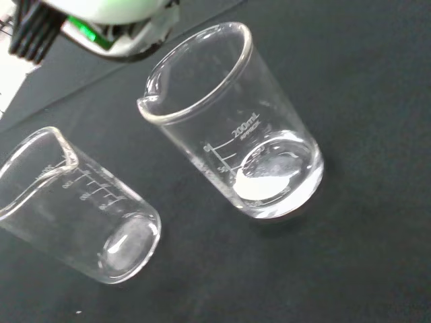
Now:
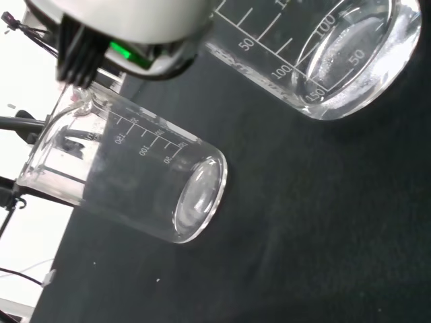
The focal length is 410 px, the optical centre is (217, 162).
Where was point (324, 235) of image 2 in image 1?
[243, 302]
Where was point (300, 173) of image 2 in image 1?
[227, 250]
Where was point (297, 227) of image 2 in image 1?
[222, 291]
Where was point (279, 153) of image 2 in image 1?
[210, 228]
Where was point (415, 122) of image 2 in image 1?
[311, 239]
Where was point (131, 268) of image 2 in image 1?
[41, 294]
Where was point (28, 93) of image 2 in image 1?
out of view
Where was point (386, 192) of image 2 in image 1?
[288, 281]
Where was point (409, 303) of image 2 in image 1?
out of view
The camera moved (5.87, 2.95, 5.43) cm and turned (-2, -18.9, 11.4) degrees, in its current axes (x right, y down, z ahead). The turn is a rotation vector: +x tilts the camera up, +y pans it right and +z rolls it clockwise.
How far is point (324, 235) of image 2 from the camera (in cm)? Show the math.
Match in image 1: (243, 302)
Lens distortion: small
With the camera's turn undone = (243, 302) rotated by (2, 18.9, -11.4) degrees = (414, 275)
Shift in x = 414 - 324 = 90 px
Pixels from centre = 414 - 217 = 197 px
Depth = (focal length * move right - pixels from centre * move ahead) / shift = (410 * 5.87 - 197 * 5.43) / 90 = (2406.7 - 1069.71) / 90 = 1336.99 / 90 = 14.9 cm
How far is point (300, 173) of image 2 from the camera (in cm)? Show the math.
Match in image 1: (227, 250)
Lens distortion: small
With the camera's turn undone = (227, 250) rotated by (2, 18.9, -11.4) degrees = (385, 223)
Shift in x = 385 - 300 = 85 px
Pixels from centre = 385 - 217 = 168 px
Depth = (focal length * move right - pixels from centre * move ahead) / shift = (410 * 5.87 - 168 * 5.43) / 85 = (2406.7 - 912.24) / 85 = 1494.46 / 85 = 17.6 cm
